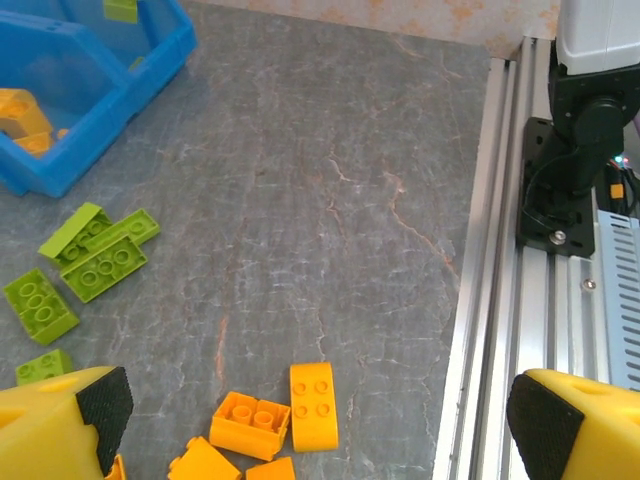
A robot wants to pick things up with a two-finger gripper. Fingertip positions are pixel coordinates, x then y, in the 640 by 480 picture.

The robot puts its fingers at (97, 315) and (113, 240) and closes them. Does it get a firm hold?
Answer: Yes

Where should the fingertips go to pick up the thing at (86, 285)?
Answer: [[63, 292], [154, 247]]

